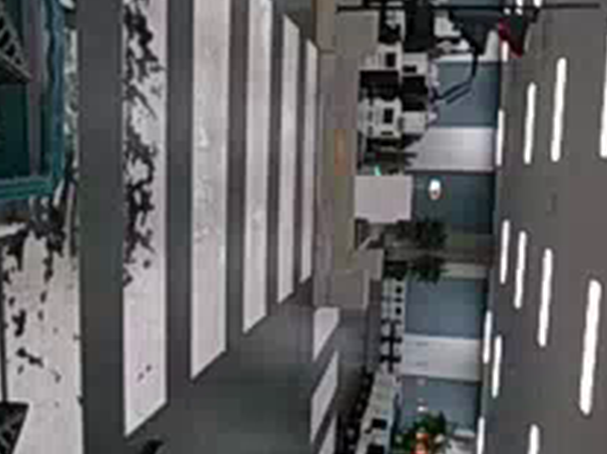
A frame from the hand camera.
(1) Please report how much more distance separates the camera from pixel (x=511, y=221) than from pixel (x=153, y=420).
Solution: 29.4 ft
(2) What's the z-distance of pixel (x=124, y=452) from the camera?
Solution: 8.2 ft
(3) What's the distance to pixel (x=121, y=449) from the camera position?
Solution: 8.1 ft
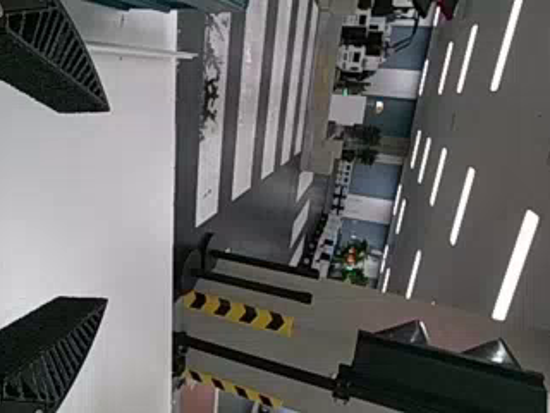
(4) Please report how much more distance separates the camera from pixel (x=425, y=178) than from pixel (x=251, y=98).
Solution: 21.1 ft
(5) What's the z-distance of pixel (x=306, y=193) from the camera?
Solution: 27.0 ft
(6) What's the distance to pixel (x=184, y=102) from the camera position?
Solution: 7.1 ft
